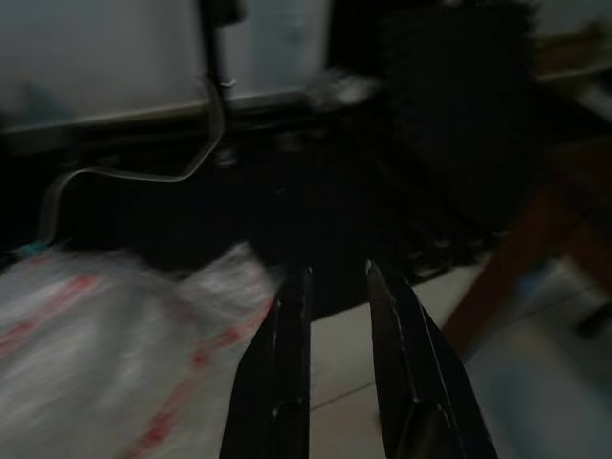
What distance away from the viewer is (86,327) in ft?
1.857

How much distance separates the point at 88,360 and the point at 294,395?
591 millimetres

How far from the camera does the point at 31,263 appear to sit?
67.3 centimetres

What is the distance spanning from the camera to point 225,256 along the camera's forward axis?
861 mm

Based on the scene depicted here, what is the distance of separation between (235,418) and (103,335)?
0.592 meters

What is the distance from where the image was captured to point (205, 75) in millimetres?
983

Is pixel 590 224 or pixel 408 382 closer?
pixel 408 382

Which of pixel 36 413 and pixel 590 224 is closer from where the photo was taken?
pixel 590 224

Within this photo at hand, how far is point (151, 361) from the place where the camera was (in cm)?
59.5

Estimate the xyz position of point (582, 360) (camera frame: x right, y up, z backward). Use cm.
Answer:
(62.1, -30.1, -87.2)

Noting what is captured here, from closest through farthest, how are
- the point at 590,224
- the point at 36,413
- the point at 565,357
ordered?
1. the point at 590,224
2. the point at 36,413
3. the point at 565,357

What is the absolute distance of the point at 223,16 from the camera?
2.897ft

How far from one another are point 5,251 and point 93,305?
1.456 ft

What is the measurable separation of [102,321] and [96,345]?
36mm

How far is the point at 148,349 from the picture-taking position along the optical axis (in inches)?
23.56

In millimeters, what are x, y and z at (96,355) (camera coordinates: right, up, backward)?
(-304, -182, -553)

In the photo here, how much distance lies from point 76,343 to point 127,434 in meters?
0.156

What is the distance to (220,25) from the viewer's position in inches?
35.38

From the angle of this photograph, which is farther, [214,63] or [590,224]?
[214,63]

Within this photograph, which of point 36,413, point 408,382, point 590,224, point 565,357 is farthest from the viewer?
point 565,357

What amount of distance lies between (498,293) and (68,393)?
22.22 inches

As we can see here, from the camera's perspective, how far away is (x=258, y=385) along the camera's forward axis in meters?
0.070

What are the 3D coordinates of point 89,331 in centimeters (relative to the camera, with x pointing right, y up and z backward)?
(-31.9, -15.1, -56.4)
